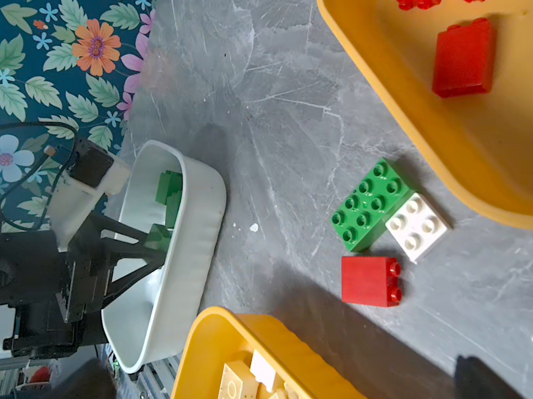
distance from camera to the green brick at <382, 193> (mm)? Roughly is fine. Tell me briefly. The depth of the green brick at <382, 193> is 248 mm.
I'm about to grab the green brick at <382, 193>. How wide is it (mm)? Roughly is fine. Tell me briefly. To grasp the green brick at <382, 193>, the gripper must open about 31 mm.
Okay, and how long is the green brick at <382, 193> (mm)? Roughly is fine. Tell me briefly. In real life, the green brick at <382, 193> is about 62 mm long.
